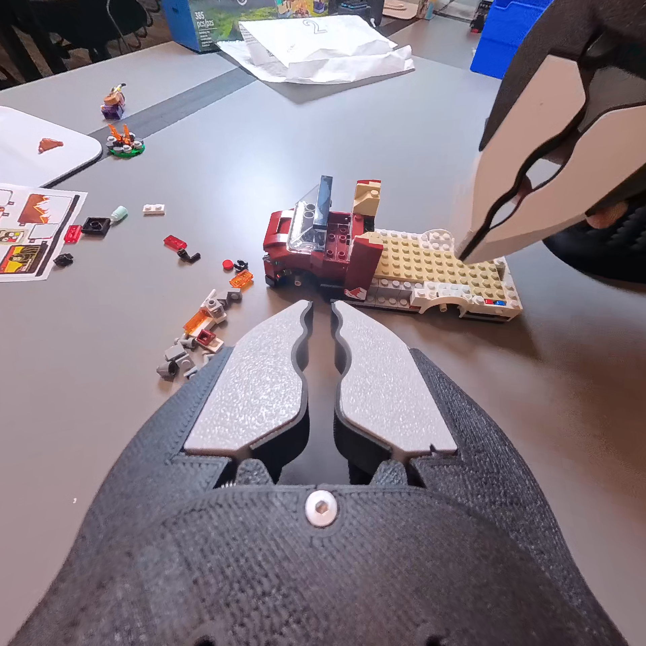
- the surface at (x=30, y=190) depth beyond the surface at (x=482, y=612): 186 mm
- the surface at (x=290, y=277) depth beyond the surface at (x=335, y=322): 88 mm
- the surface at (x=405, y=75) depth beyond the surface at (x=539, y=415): 281 mm
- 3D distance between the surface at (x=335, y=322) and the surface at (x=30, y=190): 292 mm
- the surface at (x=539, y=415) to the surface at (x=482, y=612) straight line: 170 mm
